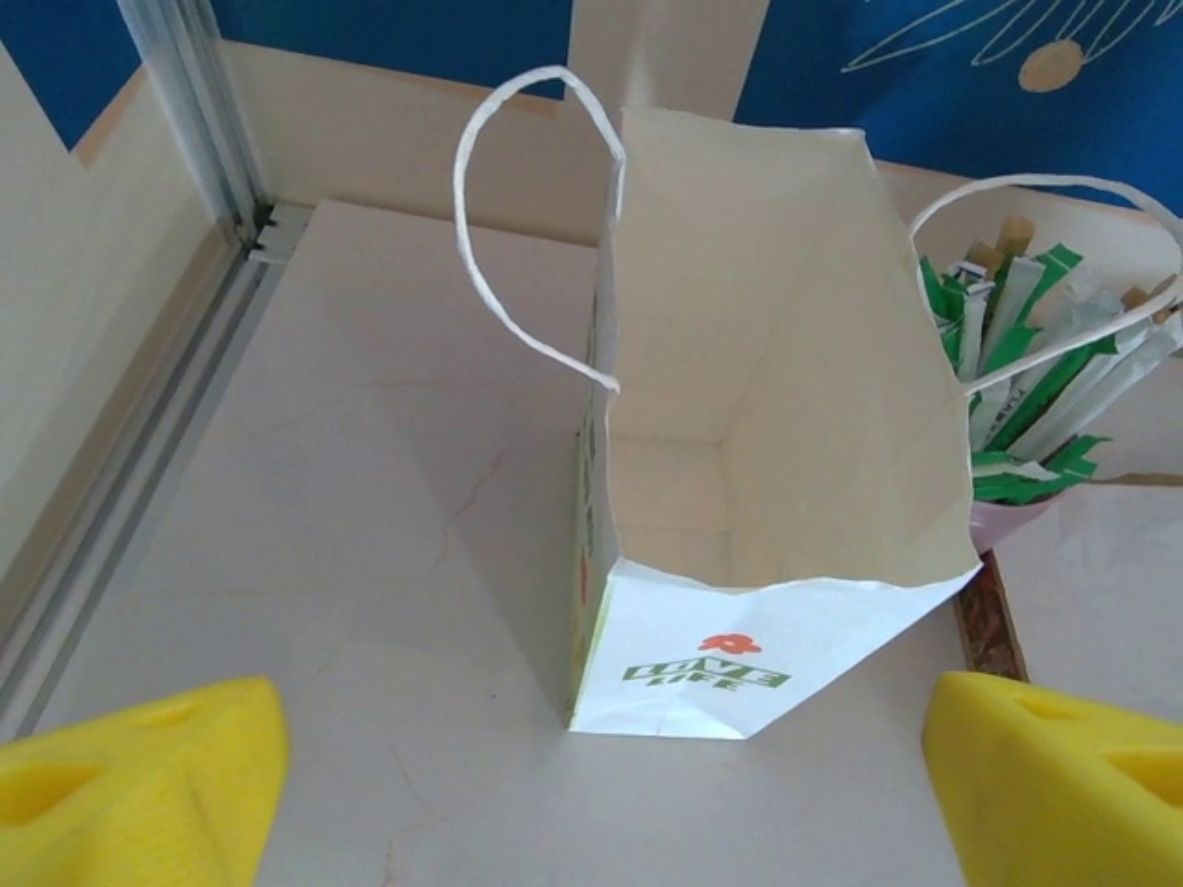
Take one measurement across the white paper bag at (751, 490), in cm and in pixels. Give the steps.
True size: about 27.4 cm
Opposite edges: (662, 110), (801, 700)
Size in the image = sqrt((801 - 662)^2 + (700 - 110)^2) = 606 px
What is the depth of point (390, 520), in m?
0.48
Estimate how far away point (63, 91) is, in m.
0.42
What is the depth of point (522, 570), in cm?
47.5
